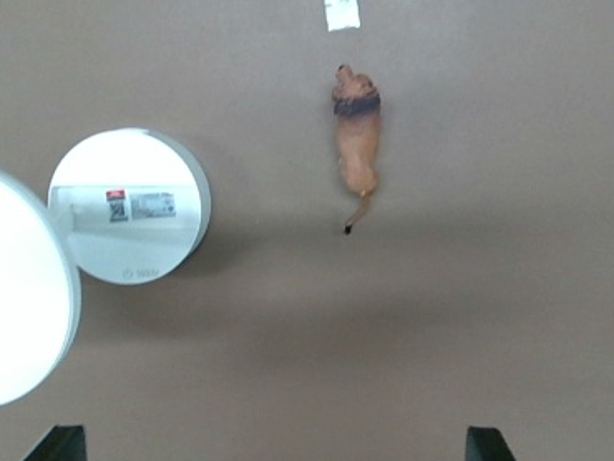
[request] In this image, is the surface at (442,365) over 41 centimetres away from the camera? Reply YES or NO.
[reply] YES.
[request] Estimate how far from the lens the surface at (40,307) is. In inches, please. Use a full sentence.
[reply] The estimated depth of the surface at (40,307) from the camera is 11 inches.
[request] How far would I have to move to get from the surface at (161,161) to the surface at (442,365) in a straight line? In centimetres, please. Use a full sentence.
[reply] The surface at (161,161) and the surface at (442,365) are 28 centimetres apart.
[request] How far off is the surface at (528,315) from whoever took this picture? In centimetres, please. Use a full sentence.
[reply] The distance from the camera to the surface at (528,315) is 52 centimetres.
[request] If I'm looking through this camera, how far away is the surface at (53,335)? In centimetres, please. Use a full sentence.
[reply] The range from the camera to the surface at (53,335) is 29 centimetres.
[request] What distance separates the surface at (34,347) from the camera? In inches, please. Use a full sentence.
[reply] From where the picture was taken, the surface at (34,347) is about 12 inches away.
